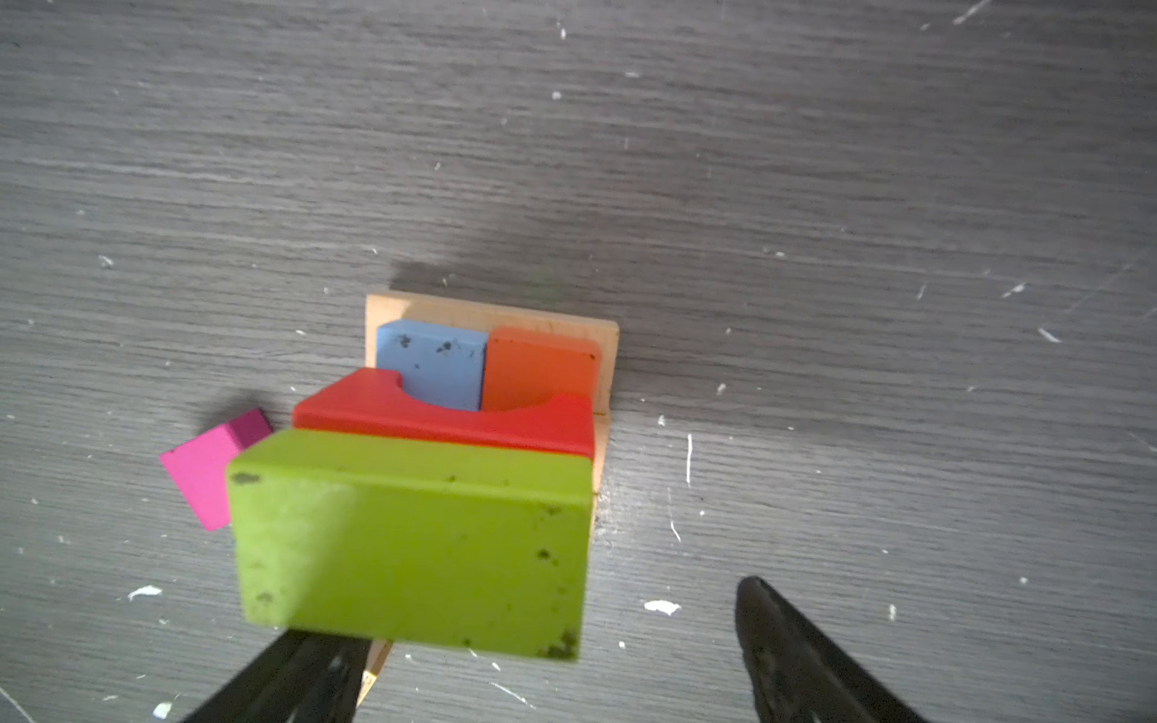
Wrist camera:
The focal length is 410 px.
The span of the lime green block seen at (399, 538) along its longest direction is 5.8 cm.
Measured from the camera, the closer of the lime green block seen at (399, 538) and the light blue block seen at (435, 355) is the lime green block.
